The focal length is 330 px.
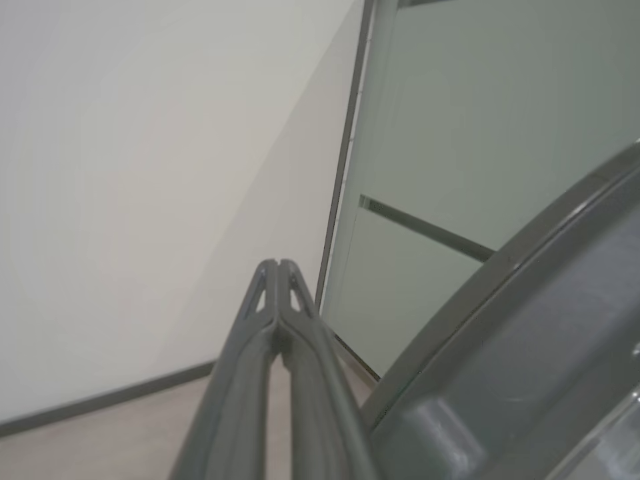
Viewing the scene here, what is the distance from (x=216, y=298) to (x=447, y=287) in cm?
52.9

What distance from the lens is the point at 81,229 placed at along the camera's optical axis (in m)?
0.597

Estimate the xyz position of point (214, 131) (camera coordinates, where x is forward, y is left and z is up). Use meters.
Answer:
(0.627, 0.208, 0.216)

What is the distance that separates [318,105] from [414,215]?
0.316 m

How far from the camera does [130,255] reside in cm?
65.4

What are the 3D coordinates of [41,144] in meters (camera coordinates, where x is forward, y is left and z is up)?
(0.511, 0.482, 0.166)

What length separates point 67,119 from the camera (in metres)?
0.516

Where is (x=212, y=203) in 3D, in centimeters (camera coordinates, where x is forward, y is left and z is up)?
(69.2, 23.3, 7.9)

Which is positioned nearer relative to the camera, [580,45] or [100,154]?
[580,45]

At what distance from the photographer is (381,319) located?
2.633ft

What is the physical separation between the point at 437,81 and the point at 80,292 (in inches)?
31.66

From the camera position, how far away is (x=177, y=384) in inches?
33.88

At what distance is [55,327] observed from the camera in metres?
0.644

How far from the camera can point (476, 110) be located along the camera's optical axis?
527mm

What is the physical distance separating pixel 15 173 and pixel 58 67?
20.0cm

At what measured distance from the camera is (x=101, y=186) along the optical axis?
22.91 inches

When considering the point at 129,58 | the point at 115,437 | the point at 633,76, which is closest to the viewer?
the point at 633,76

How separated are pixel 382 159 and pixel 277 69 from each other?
28.2cm

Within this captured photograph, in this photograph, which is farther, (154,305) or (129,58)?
(154,305)

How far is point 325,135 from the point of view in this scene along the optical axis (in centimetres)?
76.1

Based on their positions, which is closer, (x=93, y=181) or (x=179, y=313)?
(x=93, y=181)

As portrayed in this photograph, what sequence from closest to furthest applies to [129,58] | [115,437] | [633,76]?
[633,76]
[129,58]
[115,437]

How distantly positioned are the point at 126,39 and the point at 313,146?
41.7 cm
